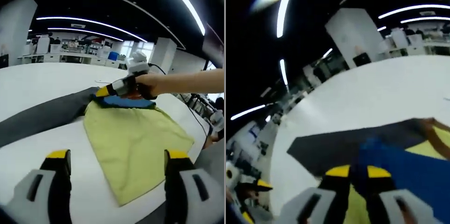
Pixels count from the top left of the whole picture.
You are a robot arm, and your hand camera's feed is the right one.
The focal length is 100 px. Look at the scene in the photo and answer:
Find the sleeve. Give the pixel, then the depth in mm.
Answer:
(357, 142), 193 mm

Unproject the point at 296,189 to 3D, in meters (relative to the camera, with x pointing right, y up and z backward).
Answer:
(-0.118, -0.188, -0.175)

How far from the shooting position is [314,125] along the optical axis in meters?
0.396

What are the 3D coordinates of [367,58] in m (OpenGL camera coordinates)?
(0.663, 1.358, -2.117)

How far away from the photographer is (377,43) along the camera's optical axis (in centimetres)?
212.5

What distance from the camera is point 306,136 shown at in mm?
359

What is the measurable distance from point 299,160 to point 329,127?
147 millimetres

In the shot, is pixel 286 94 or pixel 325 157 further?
pixel 286 94

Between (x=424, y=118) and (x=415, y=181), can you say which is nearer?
(x=415, y=181)

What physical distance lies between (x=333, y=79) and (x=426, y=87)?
120.0 cm

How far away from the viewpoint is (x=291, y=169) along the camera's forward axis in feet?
0.826

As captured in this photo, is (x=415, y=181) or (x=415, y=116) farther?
(x=415, y=116)

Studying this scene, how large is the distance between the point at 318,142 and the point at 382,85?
315 millimetres

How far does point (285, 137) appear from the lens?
0.532 meters

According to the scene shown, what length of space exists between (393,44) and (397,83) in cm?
219.1

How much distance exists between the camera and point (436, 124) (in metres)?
0.105

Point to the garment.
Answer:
(435, 172)

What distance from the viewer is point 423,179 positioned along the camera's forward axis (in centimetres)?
6.3

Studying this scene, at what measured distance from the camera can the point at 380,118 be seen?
0.707 ft
